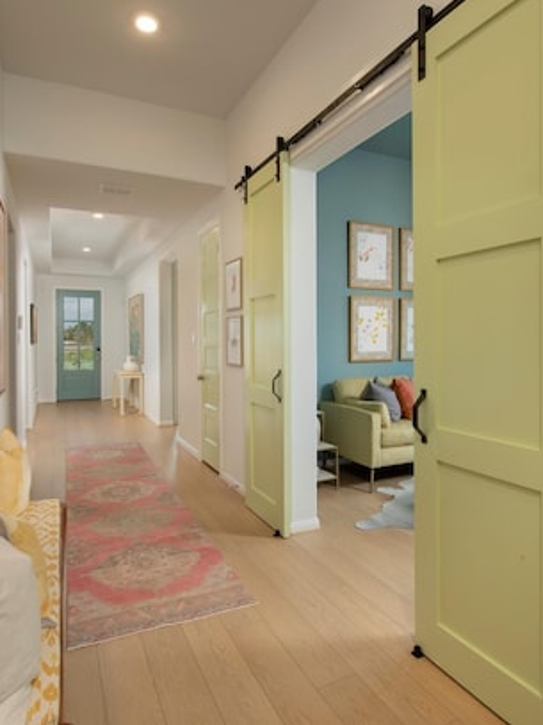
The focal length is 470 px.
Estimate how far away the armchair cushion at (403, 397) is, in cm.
440.6
